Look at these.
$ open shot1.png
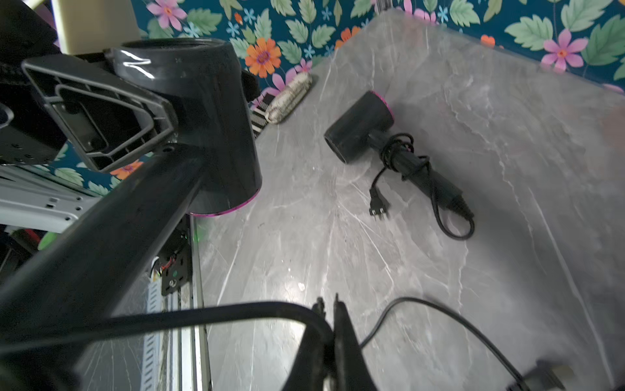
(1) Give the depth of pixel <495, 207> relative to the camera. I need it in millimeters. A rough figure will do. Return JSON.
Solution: {"value_mm": 294}
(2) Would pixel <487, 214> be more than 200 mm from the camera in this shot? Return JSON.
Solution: {"value": true}
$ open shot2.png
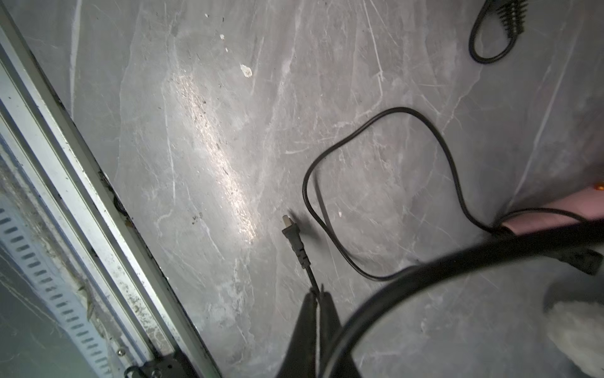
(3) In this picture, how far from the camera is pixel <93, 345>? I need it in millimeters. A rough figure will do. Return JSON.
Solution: {"value_mm": 282}
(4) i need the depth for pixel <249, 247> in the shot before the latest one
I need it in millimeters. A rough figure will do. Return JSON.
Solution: {"value_mm": 430}
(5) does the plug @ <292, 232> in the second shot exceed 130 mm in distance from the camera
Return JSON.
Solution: {"value": true}
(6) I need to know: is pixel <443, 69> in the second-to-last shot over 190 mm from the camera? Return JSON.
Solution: {"value": true}
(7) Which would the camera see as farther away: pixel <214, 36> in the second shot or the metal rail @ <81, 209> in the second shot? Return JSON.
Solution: {"value": "metal rail @ <81, 209> in the second shot"}
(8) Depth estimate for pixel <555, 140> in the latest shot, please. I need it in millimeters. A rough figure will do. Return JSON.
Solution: {"value_mm": 241}
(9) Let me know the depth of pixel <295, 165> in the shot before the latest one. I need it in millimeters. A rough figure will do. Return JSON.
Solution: {"value_mm": 482}
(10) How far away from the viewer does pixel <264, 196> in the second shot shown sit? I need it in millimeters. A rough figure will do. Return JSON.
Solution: {"value_mm": 248}
